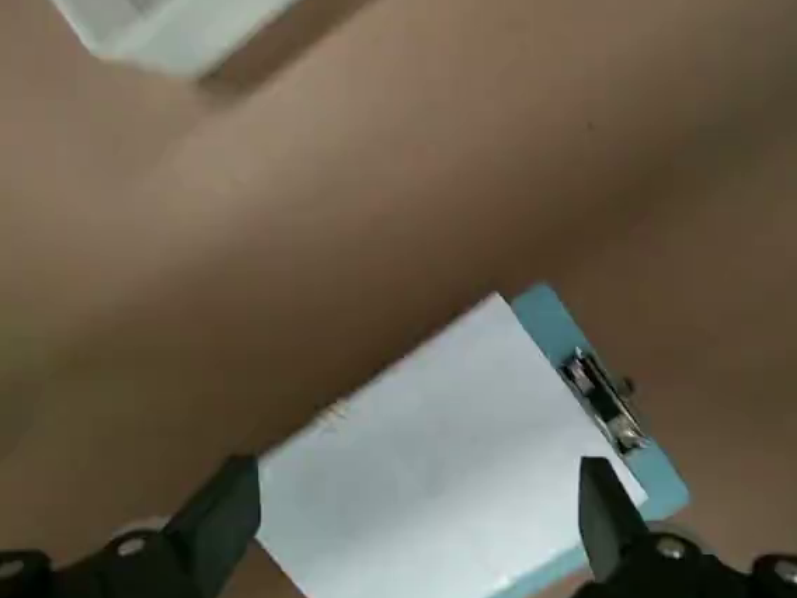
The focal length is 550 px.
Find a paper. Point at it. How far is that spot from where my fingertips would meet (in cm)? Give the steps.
Where the fingertips would meet: pixel (422, 463), depth ~ 15.6 cm
Paper: pixel (428, 493), depth ~ 46.5 cm
Forward = object depth - fingertip depth = 46.5 - 15.6 = 30.9 cm
Right of the fingertips ~ -1.1 cm
Down from the fingertips ~ 12.6 cm
Distance = sqrt(forward**2 + right**2 + down**2) = sqrt(30.9**2 + (-1.1)**2 + 12.6**2) = 33.4 cm
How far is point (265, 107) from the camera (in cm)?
43.8
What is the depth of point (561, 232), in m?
0.434
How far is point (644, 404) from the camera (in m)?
0.445
